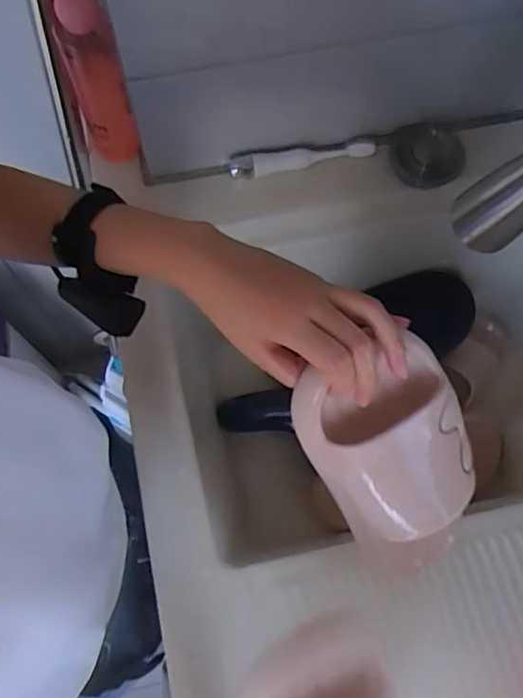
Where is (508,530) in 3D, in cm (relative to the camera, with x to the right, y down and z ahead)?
(24.3, 17.8, 58.0)

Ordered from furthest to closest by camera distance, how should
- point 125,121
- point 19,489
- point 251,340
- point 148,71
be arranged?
point 125,121 → point 148,71 → point 251,340 → point 19,489

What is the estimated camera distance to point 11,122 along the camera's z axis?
2.462 feet

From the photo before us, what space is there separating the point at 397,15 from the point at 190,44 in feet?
0.653

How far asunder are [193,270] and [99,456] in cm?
16.3

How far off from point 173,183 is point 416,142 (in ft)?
0.938

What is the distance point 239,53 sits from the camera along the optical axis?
0.544m

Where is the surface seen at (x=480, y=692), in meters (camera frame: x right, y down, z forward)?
(0.195, 0.306, 0.525)

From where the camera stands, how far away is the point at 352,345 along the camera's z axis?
13.20 inches

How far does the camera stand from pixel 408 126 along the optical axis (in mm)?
691

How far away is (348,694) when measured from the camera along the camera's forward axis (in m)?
0.347

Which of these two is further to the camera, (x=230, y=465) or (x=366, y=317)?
(x=230, y=465)

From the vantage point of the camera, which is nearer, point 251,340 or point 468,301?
point 251,340

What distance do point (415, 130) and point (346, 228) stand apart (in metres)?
0.144

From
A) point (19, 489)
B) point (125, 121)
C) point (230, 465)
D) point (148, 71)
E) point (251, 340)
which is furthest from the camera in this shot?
point (230, 465)

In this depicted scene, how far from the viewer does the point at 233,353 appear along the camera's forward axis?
72.2cm

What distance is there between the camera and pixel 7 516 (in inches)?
12.65

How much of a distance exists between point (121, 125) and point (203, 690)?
1.840 ft

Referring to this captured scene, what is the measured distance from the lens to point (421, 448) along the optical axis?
37.8 centimetres

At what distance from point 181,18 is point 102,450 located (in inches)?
14.61

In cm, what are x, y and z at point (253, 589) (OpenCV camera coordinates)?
(-0.7, 22.1, 54.0)

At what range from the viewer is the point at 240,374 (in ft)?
2.393
